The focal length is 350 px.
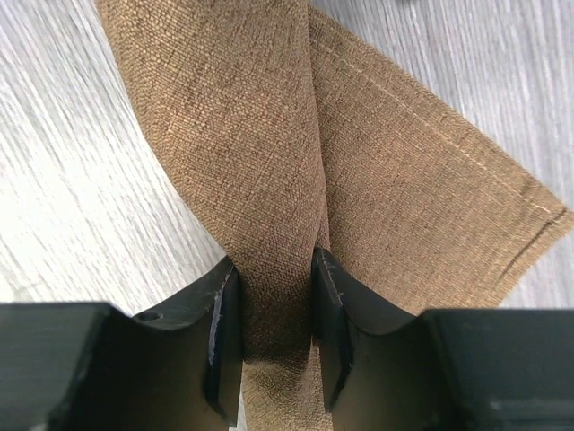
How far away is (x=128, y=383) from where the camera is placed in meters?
0.04

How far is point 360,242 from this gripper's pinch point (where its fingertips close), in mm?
35

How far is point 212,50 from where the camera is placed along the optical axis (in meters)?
0.10

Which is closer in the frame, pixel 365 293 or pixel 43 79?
pixel 365 293

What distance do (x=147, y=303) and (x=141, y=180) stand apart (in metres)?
0.05

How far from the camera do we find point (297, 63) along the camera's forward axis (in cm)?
10.8

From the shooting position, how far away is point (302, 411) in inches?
5.37

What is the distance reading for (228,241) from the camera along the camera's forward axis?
113 millimetres

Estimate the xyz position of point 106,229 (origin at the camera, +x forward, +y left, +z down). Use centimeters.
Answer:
(14.2, 7.4, 0.6)

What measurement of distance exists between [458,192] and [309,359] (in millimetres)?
96

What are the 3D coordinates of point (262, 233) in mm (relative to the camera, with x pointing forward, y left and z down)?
(113, 8, 6)

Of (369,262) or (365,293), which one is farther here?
(369,262)

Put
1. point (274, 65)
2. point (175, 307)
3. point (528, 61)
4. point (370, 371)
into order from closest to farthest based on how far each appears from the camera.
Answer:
point (370, 371), point (175, 307), point (274, 65), point (528, 61)

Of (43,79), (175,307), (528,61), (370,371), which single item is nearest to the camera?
(370,371)

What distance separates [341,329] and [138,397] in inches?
1.48

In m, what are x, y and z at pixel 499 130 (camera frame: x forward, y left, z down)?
(0.152, -0.092, -0.037)

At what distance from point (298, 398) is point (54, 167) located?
128mm

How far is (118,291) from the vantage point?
5.87 inches

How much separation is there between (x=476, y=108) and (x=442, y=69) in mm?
23

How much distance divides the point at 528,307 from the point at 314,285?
12.8 centimetres

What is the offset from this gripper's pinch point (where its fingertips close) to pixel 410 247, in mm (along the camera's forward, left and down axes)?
(9, -58, -3)

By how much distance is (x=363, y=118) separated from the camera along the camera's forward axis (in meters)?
0.14

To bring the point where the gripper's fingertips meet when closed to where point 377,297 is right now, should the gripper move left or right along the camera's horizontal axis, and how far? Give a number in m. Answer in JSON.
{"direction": "right", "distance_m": 0.026}

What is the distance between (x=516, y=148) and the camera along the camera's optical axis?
15.6cm

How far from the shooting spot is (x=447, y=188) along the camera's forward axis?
0.15 meters

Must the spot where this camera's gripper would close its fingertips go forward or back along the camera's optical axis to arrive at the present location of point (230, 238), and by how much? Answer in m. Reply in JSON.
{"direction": "back", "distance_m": 0.037}

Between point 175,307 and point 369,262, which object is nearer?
point 175,307
